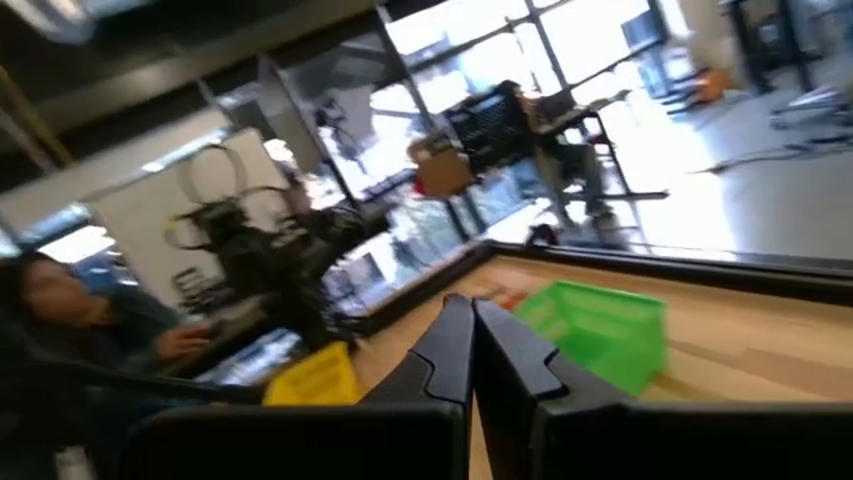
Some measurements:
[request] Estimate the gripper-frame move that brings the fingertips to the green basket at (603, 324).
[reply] right 15.7 centimetres; down 17.6 centimetres; forward 28.0 centimetres
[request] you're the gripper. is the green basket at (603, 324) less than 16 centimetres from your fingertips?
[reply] no
